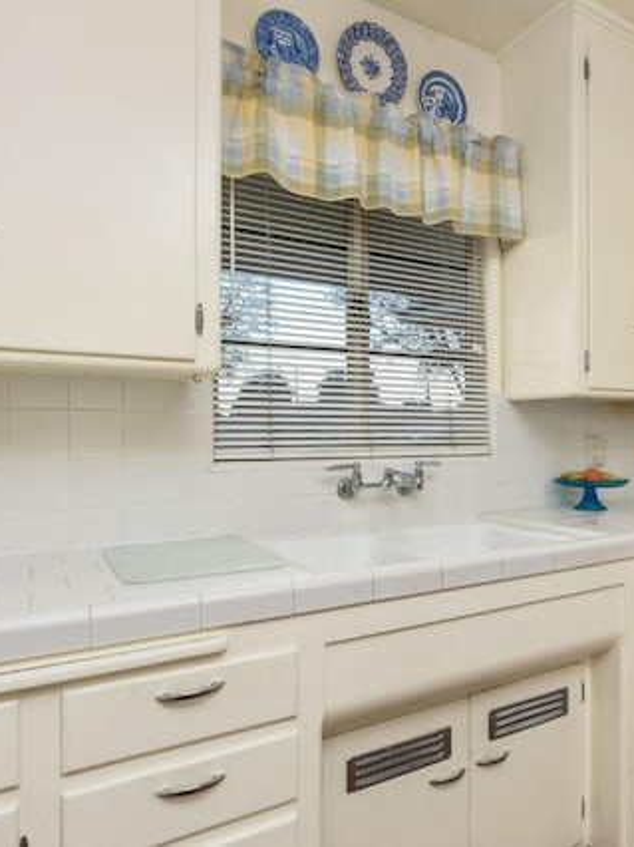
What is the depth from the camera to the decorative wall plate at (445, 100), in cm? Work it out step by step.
Edges: (443, 71), (443, 119)
Actual size across the view ≈ 15.9 cm
Size in the image = 119 - 71 = 48 px
Focal length ≈ 630 px
Distance from the camera = focal length * actual size / size in the image = 630 * 15.9 / 48 = 208.7 cm
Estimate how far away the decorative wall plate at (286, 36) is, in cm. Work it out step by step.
Edges: (253, 31), (319, 49)
Actual size across the view ≈ 19.3 cm
Size in the image = sqrt((319 - 253)^2 + (49 - 31)^2) = 68 px
Distance from the camera = focal length * actual size / size in the image = 630 * 19.3 / 68 = 178.8 cm
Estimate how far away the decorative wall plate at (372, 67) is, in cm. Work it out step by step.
Edges: (373, 22), (373, 96)
Actual size across the view ≈ 22.7 cm
Size in the image = 96 - 22 = 74 px
Distance from the camera = focal length * actual size / size in the image = 630 * 22.7 / 74 = 193.3 cm
